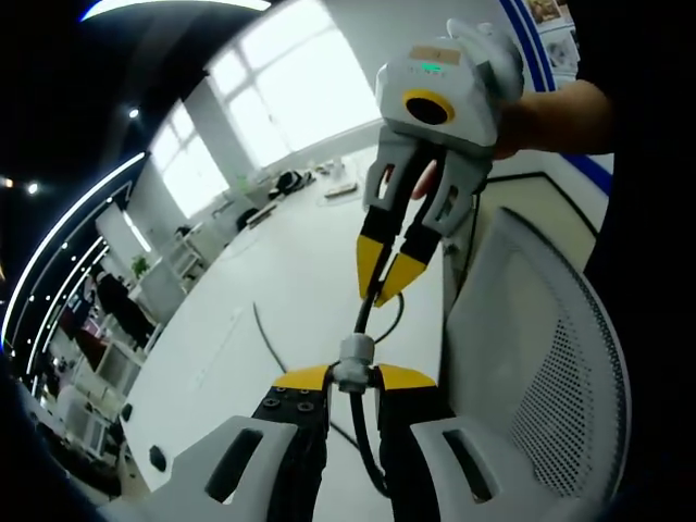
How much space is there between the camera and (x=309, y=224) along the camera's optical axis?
3.021 ft

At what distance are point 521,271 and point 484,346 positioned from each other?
4.22 inches

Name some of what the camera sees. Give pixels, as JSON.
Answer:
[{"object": "white mesh chair", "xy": [544, 360]}, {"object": "grey cable gland", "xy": [353, 364]}]

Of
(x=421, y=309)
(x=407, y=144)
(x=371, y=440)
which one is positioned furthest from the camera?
(x=421, y=309)

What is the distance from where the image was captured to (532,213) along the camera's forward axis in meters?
1.469

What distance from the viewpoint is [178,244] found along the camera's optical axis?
2470 mm

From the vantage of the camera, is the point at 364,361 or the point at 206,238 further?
the point at 206,238

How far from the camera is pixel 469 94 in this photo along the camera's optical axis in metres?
0.071

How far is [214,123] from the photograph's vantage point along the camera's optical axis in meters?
2.073

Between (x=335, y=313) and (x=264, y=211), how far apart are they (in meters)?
1.069

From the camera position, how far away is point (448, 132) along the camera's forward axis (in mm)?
107

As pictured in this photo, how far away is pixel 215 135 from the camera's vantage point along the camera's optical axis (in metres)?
2.182

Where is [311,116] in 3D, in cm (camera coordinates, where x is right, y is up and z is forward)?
(-41.4, 147.3, 196.8)

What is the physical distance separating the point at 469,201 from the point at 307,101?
7.846 ft

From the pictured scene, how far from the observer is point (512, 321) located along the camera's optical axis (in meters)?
0.181

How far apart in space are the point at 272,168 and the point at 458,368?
267.9cm

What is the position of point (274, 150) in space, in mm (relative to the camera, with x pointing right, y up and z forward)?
(-882, 1265, 2279)

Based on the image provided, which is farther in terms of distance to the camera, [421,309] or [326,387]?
[421,309]
